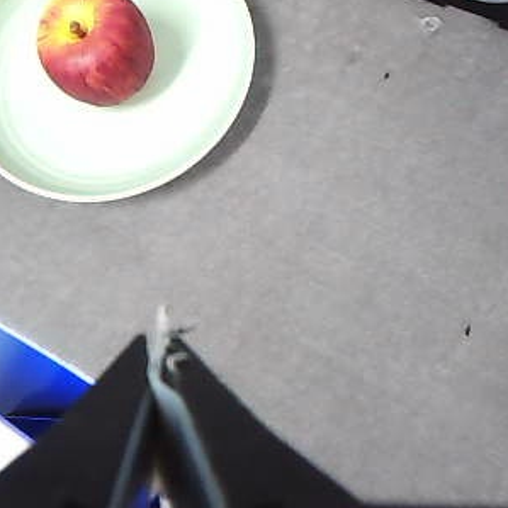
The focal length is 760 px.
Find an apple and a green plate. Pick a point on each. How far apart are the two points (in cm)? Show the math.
Apple: at (95, 43), depth ≈ 45.3 cm
Green plate: at (62, 148), depth ≈ 50.4 cm
Difference in the image plane ≈ 6.4 cm
Depth difference = 50.4 − 45.3 = 5.1 cm
Total distance = √(difference in the image plane² + depth difference²) = √(6.4² + 5.1²) = 8.2 cm
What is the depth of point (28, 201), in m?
0.50
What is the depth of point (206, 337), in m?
0.45
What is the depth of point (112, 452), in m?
0.09
